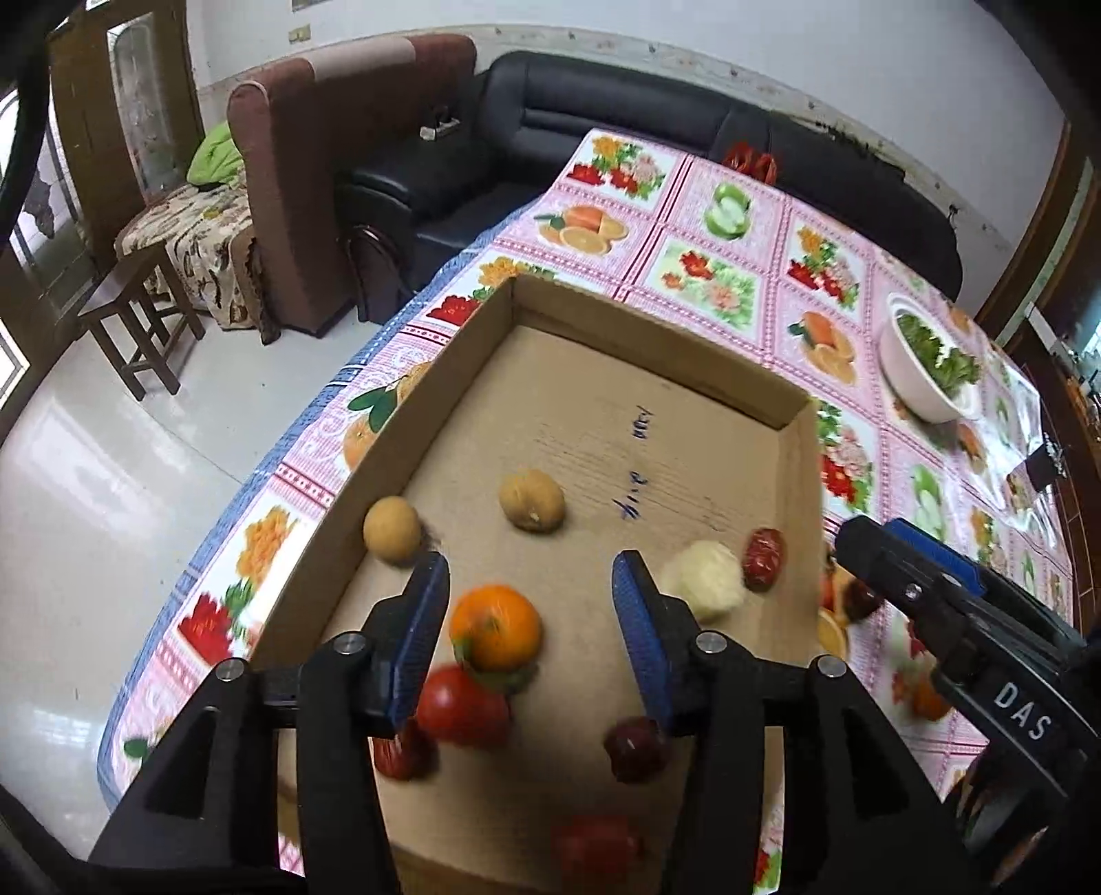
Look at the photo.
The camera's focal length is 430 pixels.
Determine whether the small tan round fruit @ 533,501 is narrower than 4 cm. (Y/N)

Y

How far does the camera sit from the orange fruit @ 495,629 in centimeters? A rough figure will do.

14

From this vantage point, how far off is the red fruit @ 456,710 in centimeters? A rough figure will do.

13

